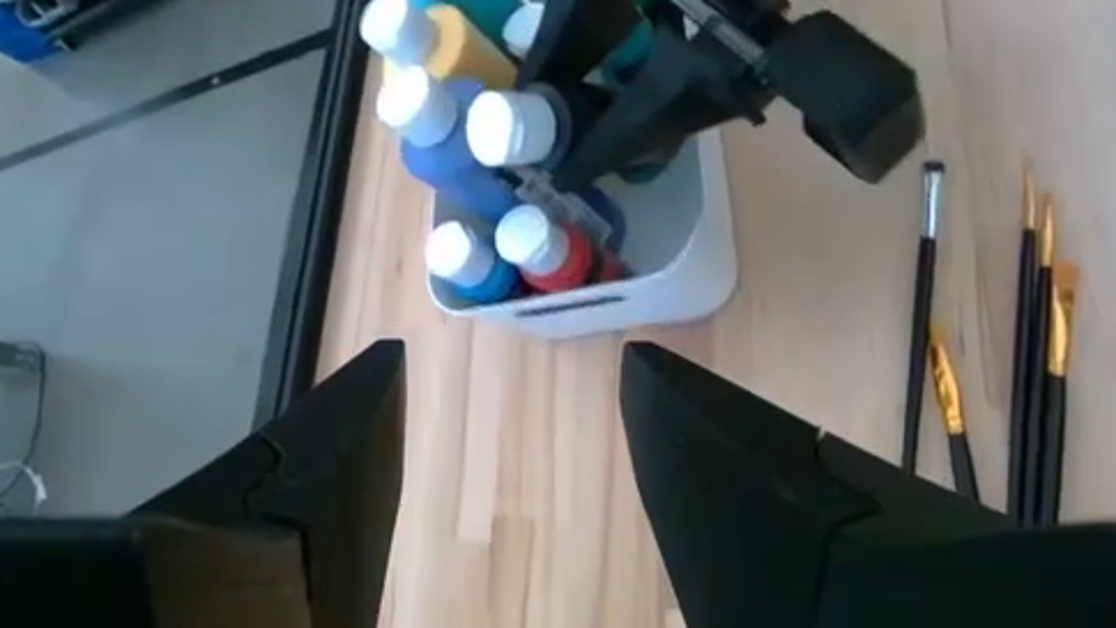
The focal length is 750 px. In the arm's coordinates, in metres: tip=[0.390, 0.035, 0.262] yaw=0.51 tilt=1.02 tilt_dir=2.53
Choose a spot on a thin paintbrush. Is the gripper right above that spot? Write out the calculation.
Thin paintbrush: at (1029, 187)
Going straight down, the gripper lands at: (861, 569)
Gap right in the picture ~ 0.102 m
Gap up in the picture ~ 0.139 m
Picture right, in the arm's axes = (cos(yaw), sin(yaw)) = (cos(0.51), sin(0.51)) = (0.873, 0.488)
Picture up, in the arm's axes = (-sin(yaw), cos(yaw)) = (-0.488, 0.873)
Move = gap right * picture right + gap up * picture up = 0.102 * (0.873, 0.488) + 0.139 * (-0.488, 0.873) = (0.021, 0.171) m
Goal = tip + move = (0.390, 0.035) + (0.021, 0.171) = (0.411, 0.206) m
Distance to move = sqrt(0.021**2 + 0.171**2) = 0.172 m
Lined up (within 0.02 m)? 0.172 >= 0.02, so no
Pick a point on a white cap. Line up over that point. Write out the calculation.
White cap: at (514, 118)
Going straight down, the gripper lands at: (861, 569)
Gap right in the picture ~ -0.052 m
Gap up in the picture ~ 0.141 m
Picture right, in the arm's axes = (cos(yaw), sin(yaw)) = (cos(0.51), sin(0.51)) = (0.873, 0.488)
Picture up, in the arm's axes = (-sin(yaw), cos(yaw)) = (-0.488, 0.873)
Move = gap right * picture right + gap up * picture up = -0.052 * (0.873, 0.488) + 0.141 * (-0.488, 0.873) = (-0.114, 0.098) m
Goal = tip + move = (0.390, 0.035) + (-0.114, 0.098) = (0.276, 0.133) m
Distance to move = sqrt((-0.114)**2 + 0.098**2) = 0.150 m
Already lined up (within 0.02 m)? 0.150 >= 0.02, so no
